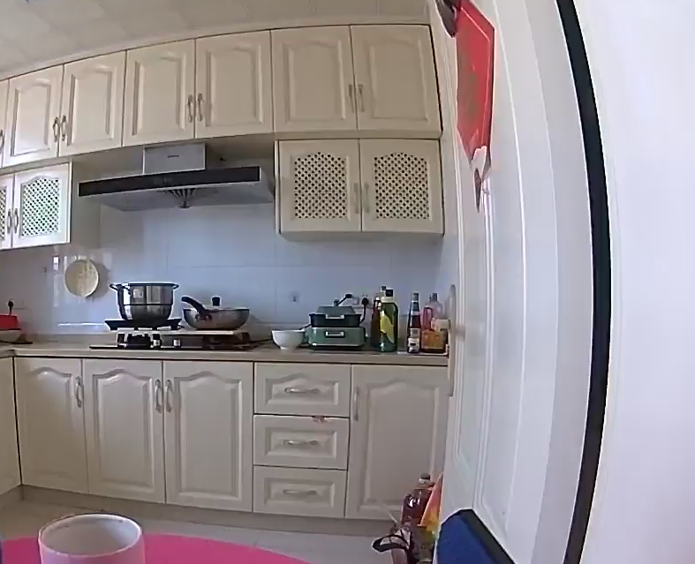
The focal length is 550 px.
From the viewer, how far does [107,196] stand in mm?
2399

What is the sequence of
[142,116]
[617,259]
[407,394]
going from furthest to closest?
[142,116], [407,394], [617,259]

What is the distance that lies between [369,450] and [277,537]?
0.531 m

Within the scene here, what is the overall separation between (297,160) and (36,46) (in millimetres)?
1450

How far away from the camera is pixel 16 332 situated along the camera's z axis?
2.651m

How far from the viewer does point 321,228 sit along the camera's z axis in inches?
96.43

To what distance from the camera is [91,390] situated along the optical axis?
2207mm

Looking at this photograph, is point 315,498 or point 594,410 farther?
point 315,498

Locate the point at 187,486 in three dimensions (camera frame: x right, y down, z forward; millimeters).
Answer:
(-682, 893, 2184)

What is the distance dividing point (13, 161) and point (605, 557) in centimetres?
296.0

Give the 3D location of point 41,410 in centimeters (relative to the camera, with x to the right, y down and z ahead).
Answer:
(-142.5, 58.6, 220.9)

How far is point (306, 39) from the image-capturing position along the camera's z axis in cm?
237.9

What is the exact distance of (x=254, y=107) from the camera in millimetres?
2380

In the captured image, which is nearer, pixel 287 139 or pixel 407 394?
pixel 407 394

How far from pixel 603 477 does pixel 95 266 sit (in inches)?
110.06

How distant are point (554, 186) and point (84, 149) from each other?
2.487m

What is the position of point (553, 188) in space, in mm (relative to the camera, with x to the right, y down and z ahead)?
(197, -92, 487)

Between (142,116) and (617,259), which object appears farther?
(142,116)

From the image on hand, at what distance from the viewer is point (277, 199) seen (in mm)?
2468

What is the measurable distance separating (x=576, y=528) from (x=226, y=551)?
373mm

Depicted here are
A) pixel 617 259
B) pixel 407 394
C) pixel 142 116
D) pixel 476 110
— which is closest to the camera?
pixel 617 259

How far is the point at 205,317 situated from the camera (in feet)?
7.808

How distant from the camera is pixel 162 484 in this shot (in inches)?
86.15
